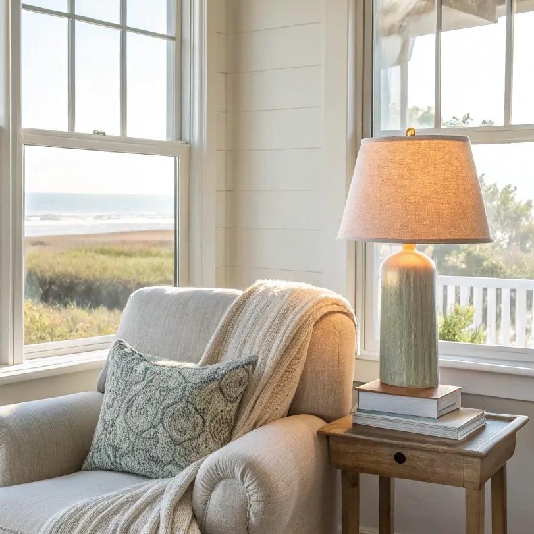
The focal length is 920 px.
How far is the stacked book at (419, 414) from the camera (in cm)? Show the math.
Endpoints: (357, 399), (485, 417)
Actual span: about 34.6 cm
Apparent span = sqrt((485 - 357)^2 + (417 - 399)^2) = 129 px
Distance = focal length * actual span / apparent span = 920 * 34.6 / 129 = 246.8 cm
